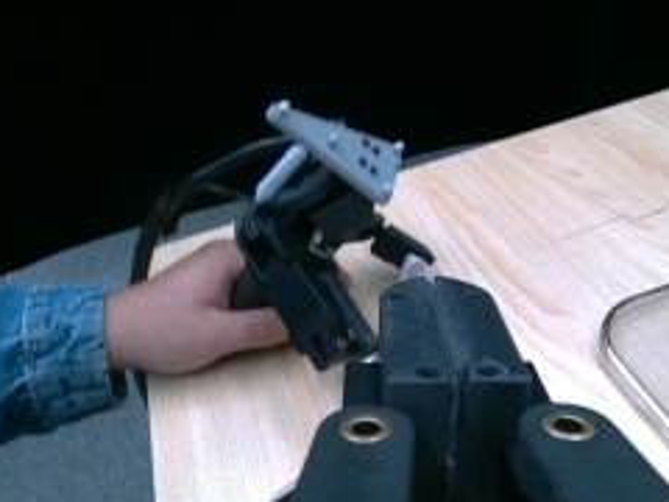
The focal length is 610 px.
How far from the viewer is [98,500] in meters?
1.075

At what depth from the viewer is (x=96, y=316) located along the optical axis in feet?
1.158

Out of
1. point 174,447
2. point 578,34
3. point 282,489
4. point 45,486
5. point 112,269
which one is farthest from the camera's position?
point 112,269

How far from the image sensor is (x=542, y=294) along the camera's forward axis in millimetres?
381

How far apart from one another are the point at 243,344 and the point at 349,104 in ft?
2.976

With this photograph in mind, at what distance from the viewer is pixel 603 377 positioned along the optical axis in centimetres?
31.9

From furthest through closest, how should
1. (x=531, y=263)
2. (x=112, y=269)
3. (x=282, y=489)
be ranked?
1. (x=112, y=269)
2. (x=531, y=263)
3. (x=282, y=489)

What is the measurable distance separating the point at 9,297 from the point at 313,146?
0.660 ft

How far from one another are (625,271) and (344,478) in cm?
37.2

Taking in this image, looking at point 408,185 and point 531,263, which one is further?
point 408,185

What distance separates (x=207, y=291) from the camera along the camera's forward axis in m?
0.359

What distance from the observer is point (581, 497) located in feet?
0.185

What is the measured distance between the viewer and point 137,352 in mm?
356

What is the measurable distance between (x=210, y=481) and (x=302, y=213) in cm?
14.8

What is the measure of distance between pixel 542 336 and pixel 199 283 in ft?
0.673

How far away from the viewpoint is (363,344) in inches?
12.12

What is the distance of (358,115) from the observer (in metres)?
1.214

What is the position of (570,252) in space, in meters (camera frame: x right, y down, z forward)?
(0.163, 0.001, 0.407)

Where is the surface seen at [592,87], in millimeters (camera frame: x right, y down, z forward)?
(587, -371, 1355)

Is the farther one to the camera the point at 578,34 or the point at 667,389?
the point at 578,34

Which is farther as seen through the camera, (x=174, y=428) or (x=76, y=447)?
(x=76, y=447)

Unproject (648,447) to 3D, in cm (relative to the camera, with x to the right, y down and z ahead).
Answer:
(15.4, 9.6, 28.0)

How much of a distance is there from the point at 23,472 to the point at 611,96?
4.832ft
